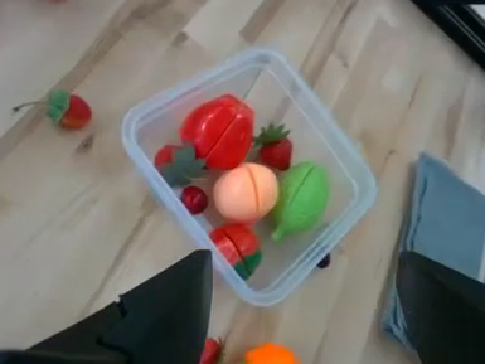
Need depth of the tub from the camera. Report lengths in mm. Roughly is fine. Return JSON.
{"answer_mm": 321}
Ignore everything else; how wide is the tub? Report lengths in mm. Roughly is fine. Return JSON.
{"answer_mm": 168}
